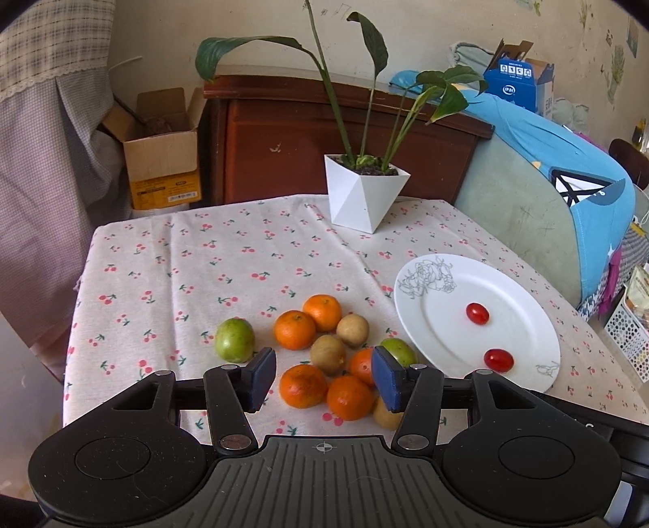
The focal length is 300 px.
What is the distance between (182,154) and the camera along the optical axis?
0.414m

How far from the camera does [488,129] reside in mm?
448

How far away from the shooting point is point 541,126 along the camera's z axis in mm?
362

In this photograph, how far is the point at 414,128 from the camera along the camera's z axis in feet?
1.345

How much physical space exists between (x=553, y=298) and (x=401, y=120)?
0.340m

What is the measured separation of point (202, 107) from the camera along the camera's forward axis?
16.56 inches

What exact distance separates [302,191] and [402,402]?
0.370 meters

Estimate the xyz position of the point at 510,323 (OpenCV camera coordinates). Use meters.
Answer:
(0.205, 0.047, 0.290)

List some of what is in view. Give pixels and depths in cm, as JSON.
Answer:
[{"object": "white angular planter", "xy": [367, 194], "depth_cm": 34.7}, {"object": "cardboard box", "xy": [162, 153], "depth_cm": 39.8}, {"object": "white plate", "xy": [447, 324], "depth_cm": 27.5}, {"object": "wooden cabinet", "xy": [283, 134], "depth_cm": 34.7}]

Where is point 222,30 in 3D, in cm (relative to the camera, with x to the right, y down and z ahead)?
(-23.8, -57.2, 48.7)

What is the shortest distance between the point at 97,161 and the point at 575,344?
693 mm

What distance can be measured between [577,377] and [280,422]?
32.1cm

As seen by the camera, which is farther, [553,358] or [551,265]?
[551,265]

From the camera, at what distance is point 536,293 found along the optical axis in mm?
347

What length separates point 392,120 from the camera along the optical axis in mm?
387

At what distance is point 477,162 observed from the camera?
0.505 metres

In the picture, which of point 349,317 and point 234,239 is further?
point 234,239

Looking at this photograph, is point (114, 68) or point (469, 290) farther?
point (114, 68)
